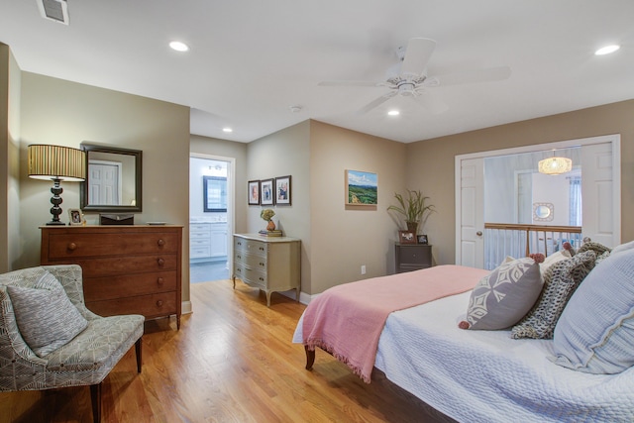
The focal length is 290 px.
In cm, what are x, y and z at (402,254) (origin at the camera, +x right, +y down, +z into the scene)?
(131, 65, 448)

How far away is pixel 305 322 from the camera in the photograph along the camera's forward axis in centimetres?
212

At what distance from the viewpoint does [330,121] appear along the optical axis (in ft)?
12.7

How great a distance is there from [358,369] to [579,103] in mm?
3676

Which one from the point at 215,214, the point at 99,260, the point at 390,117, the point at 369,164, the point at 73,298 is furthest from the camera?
the point at 215,214

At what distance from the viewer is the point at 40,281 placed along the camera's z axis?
69.4 inches

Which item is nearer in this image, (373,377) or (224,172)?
(373,377)

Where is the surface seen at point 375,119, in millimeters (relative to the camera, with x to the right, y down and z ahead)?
(763, -1193, 3793)

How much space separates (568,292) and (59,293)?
272 centimetres

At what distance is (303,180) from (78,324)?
2.69 metres

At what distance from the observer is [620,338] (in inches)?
39.9

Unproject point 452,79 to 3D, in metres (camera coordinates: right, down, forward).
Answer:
(0.92, -0.90, 2.00)

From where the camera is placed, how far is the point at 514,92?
293cm

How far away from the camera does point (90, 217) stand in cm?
283

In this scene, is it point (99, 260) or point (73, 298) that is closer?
point (73, 298)

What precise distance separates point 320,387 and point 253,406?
1.51 ft

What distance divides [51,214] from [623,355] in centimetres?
383

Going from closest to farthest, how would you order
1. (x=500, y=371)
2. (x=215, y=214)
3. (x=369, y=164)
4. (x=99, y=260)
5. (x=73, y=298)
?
(x=500, y=371), (x=73, y=298), (x=99, y=260), (x=369, y=164), (x=215, y=214)

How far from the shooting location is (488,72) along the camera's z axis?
1.91 meters

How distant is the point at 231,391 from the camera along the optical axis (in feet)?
6.37

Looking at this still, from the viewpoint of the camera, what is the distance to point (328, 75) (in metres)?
2.57

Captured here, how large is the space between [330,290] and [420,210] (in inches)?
128

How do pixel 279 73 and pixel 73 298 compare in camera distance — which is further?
pixel 279 73
